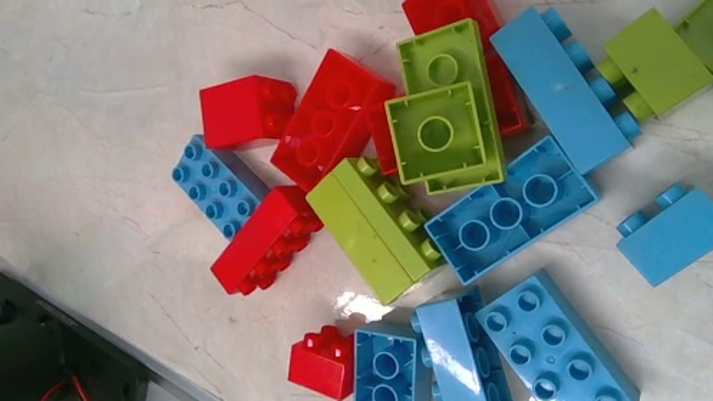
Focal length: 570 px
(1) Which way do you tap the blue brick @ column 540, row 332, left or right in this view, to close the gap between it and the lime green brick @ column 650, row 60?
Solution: right
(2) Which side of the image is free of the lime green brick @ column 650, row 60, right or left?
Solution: left
